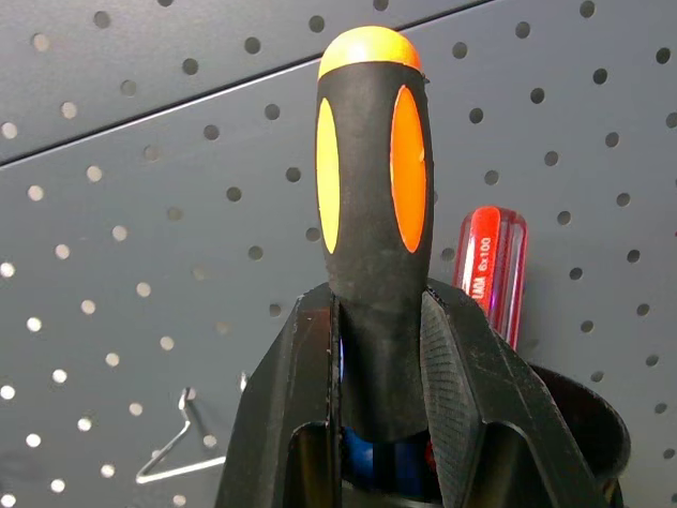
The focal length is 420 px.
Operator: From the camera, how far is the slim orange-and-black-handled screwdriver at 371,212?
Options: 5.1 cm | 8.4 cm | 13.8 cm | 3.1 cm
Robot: 8.4 cm
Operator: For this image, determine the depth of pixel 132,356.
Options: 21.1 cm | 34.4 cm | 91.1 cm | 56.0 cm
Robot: 21.1 cm
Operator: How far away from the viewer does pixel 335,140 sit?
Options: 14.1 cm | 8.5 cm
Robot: 8.5 cm
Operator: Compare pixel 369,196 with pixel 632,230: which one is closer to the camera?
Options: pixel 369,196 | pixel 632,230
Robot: pixel 369,196
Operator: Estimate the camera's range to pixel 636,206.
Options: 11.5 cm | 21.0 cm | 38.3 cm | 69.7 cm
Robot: 21.0 cm
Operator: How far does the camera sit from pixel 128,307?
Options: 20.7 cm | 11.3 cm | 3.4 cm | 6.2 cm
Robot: 20.7 cm
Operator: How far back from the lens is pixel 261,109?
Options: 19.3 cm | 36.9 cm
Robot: 19.3 cm
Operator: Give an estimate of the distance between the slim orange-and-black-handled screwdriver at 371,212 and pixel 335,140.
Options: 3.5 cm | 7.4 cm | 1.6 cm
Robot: 1.6 cm
